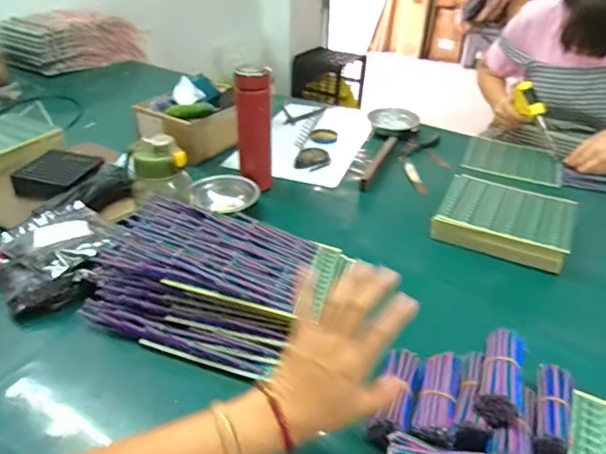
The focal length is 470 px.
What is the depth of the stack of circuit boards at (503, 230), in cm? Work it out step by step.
Edges: (431, 217), (570, 252)
Real size ≈ 24.1 cm
Size in the image = √((570 - 431)² + (252 - 217)²) = 143 px
Depth = focal length · real size / size in the image = 470 · 24.1 / 143 = 79.2 cm
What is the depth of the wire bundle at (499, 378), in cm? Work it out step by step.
Edges: (512, 331), (494, 428)
Real size ≈ 10.3 cm
Size in the image = √((512 - 494)² + (428 - 331)²) = 99 px
Depth = focal length · real size / size in the image = 470 · 10.3 / 99 = 48.9 cm
